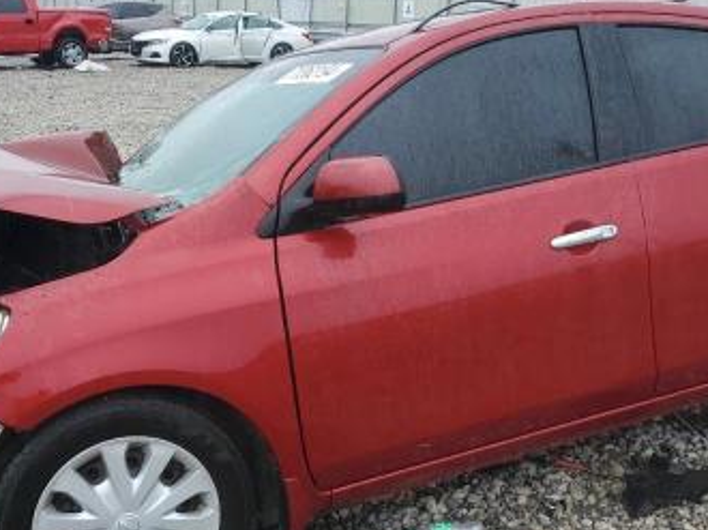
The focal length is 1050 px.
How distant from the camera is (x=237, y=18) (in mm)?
26869

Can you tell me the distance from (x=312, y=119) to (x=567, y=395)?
46.4 inches

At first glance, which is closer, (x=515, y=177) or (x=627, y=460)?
(x=515, y=177)

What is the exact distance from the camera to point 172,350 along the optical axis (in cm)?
281

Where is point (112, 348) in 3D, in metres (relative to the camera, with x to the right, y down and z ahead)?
(-0.62, 0.22, 2.76)

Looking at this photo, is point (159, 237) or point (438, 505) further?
point (438, 505)

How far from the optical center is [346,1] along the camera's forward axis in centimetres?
3266

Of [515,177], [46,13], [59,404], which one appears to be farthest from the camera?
[46,13]

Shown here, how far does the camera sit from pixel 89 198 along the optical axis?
3011 millimetres

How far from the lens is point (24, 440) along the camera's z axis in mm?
2742

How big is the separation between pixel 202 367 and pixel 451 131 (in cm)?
107

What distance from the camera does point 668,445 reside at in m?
4.04

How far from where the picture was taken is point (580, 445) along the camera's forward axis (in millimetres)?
4056

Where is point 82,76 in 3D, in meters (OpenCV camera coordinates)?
(-5.78, -4.00, 23.36)

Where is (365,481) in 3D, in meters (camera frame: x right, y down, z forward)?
(0.03, 0.65, 3.13)

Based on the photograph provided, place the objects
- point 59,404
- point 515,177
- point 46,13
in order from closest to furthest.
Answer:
point 59,404 → point 515,177 → point 46,13

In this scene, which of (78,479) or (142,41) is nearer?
(78,479)

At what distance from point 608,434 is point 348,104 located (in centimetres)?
183

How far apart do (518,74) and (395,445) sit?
124 centimetres

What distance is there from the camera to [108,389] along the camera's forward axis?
2769 millimetres

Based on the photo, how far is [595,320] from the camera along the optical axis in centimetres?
330

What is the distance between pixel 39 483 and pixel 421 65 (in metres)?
1.64

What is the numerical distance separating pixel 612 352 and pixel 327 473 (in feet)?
3.34
